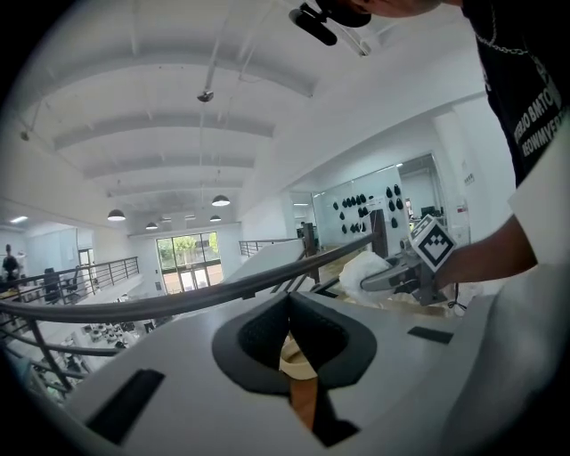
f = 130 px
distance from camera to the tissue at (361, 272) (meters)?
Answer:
0.25
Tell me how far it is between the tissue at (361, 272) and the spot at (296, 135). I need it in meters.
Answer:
2.99
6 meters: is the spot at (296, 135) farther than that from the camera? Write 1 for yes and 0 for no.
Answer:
0
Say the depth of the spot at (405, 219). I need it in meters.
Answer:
2.51
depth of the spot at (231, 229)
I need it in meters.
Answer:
6.52
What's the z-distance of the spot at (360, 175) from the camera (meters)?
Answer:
3.27
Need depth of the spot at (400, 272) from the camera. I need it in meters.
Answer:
0.20
